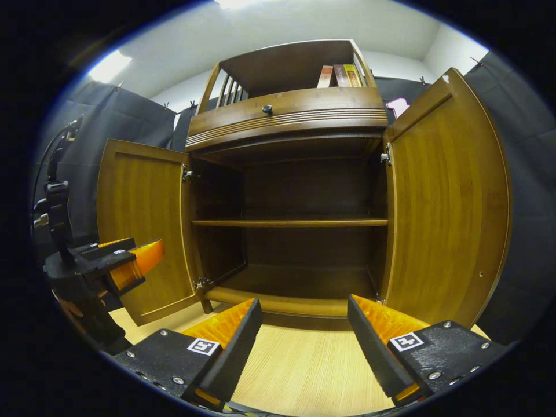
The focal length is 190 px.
Between the spot at (266, 340) and the spot at (264, 76), the lens is nearest to the spot at (266, 340).
The spot at (158, 167) has a depth from the camera of four hundred eight millimetres.
A straight line from the spot at (264, 76) to the spot at (158, 167) would be seven hundred thirty-four millimetres long.
The spot at (315, 346) sits three hundred sixty-four millimetres from the camera.
Taking depth into account, the spot at (315, 346) and the spot at (266, 340) are one hundred forty-two millimetres apart.
The estimated depth of the spot at (252, 207) from the camera is eight hundred forty-seven millimetres.
